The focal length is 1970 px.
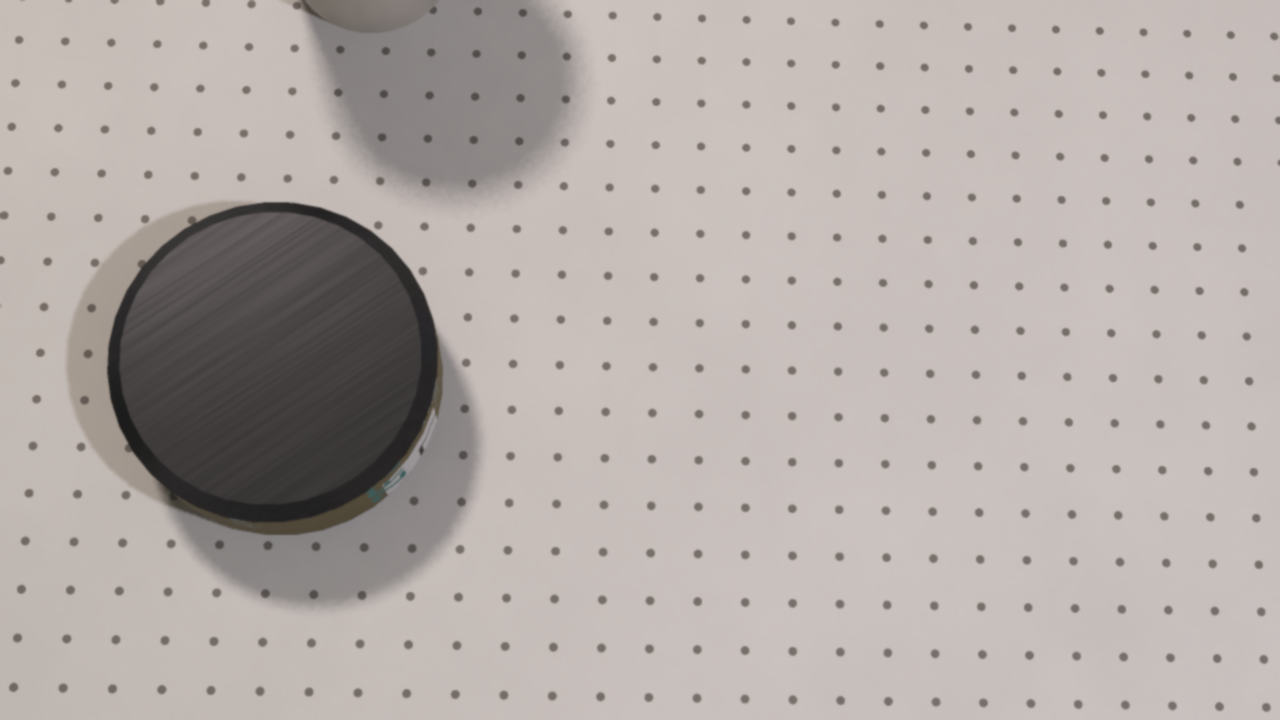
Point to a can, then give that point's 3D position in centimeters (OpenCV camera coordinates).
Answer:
[276, 368], at (-9.3, 0.2, 50.6)

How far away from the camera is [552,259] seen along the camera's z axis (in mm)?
552

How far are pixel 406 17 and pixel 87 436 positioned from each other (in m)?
0.146

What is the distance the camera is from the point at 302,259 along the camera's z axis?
51.2cm

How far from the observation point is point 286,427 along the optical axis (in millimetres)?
503

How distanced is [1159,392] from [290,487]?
0.791ft

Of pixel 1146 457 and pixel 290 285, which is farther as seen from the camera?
pixel 1146 457

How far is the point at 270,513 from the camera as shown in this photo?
19.68 inches

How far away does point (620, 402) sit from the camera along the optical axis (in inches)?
21.42

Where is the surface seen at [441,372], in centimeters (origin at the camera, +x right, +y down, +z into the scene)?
(-5.3, 0.3, 53.1)

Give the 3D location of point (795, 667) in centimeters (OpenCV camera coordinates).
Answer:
(4.2, 8.3, 53.1)

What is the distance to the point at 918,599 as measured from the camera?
53.6 centimetres

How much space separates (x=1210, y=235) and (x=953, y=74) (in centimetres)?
8.6

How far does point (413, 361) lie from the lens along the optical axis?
0.508 metres

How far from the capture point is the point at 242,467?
500mm

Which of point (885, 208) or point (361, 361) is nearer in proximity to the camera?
point (361, 361)

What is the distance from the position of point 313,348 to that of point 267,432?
2.5 centimetres
